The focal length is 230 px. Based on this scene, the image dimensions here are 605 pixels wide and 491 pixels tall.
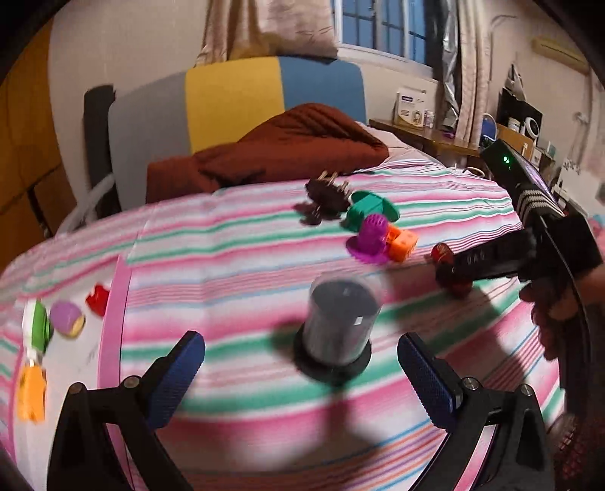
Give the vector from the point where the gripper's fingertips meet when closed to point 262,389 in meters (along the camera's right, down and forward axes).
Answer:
(-0.027, 0.053, 0.014)

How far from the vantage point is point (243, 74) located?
25.89 inches

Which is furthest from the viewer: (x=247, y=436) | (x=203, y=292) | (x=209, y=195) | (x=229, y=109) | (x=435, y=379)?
(x=229, y=109)

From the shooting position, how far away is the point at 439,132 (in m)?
1.075

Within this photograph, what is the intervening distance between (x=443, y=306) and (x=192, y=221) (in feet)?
1.107

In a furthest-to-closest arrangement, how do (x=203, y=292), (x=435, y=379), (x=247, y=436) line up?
(x=203, y=292), (x=247, y=436), (x=435, y=379)

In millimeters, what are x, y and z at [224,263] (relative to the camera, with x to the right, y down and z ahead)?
(-82, -1, 243)

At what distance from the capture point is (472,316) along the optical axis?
183 mm

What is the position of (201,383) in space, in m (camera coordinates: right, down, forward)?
(-0.075, 0.090, 0.148)

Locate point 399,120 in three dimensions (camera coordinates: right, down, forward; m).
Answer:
(0.526, -0.769, 0.984)

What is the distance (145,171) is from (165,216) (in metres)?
0.648

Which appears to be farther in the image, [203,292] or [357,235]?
[357,235]

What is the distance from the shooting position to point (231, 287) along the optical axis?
0.217m

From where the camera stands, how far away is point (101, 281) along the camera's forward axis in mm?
212

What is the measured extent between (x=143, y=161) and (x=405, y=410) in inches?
41.31

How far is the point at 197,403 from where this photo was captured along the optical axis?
0.134m

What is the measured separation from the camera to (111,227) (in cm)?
32.3

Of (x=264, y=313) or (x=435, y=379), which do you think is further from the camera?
(x=264, y=313)

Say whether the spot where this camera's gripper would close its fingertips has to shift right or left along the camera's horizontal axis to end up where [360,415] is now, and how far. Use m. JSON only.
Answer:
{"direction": "right", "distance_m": 0.041}

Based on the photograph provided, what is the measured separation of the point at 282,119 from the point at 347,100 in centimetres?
48.4

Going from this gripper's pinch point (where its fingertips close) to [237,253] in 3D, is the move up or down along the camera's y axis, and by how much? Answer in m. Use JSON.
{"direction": "up", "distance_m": 0.046}

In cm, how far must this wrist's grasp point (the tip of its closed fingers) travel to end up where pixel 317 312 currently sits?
1.5

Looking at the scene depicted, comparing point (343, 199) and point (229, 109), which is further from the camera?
point (229, 109)

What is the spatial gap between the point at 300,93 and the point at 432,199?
0.717 m

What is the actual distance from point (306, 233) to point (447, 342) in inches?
7.75

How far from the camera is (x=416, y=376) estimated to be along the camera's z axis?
0.281 ft

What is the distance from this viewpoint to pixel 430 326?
0.587ft
